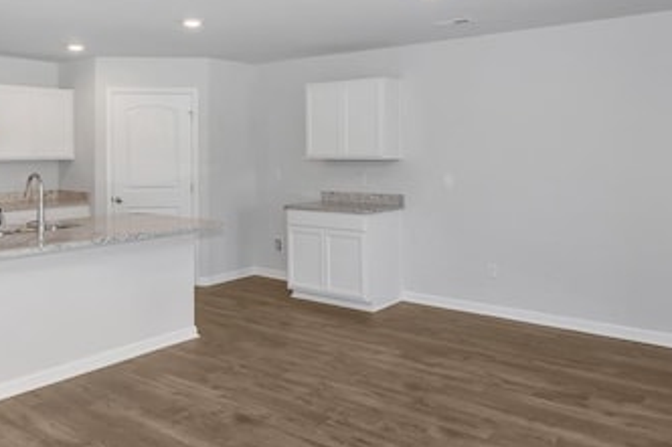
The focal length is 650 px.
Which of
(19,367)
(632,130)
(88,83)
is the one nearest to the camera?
(19,367)

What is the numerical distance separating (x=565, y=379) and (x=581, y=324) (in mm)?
1140

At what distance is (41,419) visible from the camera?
3491mm

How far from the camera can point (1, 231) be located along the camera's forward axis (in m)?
4.22

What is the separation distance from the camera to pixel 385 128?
5787mm

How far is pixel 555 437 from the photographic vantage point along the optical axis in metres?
3.38

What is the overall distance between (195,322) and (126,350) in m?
0.87

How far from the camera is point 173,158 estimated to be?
642 cm

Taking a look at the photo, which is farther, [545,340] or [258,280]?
[258,280]

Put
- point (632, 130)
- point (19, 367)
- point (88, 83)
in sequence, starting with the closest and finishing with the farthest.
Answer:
point (19, 367)
point (632, 130)
point (88, 83)

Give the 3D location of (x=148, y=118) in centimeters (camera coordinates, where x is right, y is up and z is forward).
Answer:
(-188, 106, 633)

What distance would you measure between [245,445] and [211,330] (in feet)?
6.49

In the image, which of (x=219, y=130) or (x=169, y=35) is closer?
(x=169, y=35)

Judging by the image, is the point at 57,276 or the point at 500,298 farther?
the point at 500,298

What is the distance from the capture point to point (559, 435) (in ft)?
11.2

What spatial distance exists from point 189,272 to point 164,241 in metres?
0.36

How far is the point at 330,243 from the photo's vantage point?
592 centimetres

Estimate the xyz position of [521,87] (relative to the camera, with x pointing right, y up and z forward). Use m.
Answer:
(1.50, 1.12, 5.28)

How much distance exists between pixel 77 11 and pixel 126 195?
8.39 feet

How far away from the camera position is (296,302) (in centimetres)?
607

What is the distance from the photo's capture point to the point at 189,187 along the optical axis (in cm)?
650

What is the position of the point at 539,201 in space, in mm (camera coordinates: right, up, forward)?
(1622, 196, 5299)

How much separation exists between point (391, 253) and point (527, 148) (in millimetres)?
1530
